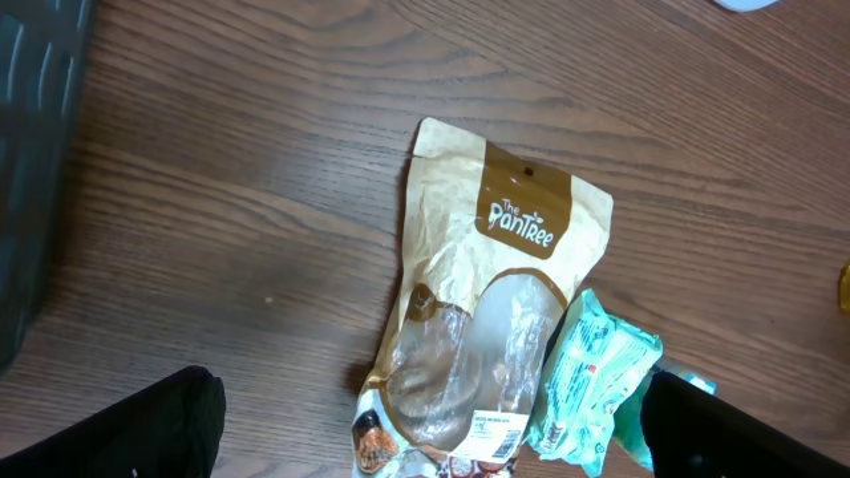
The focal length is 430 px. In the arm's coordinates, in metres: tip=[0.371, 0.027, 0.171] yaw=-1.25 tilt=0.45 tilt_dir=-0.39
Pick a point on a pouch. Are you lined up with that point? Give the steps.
Pouch: pixel (492, 319)
Where the gripper would land: (336, 261)
Error right in the picture ≈ 0.091 m
Error up in the picture ≈ -0.036 m
Picture right, in the arm's axes = (cos(yaw), sin(yaw)) = (cos(-1.25), sin(-1.25)) = (0.315, -0.949)
Picture up, in the arm's axes = (-sin(yaw), cos(yaw)) = (0.949, 0.315)
Move = error right * picture right + error up * picture up = 0.091 * (0.315, -0.949) + (-0.036) * (0.949, 0.315) = (-0.005, -0.098) m
Target = tip + move = (0.371, 0.027) + (-0.005, -0.098) = (0.366, -0.071) m
Distance to move = sqrt((-0.005)^2 + (-0.098)^2) = 0.098 m
Lined up (within 0.02 m)? 0.098 >= 0.02, so no
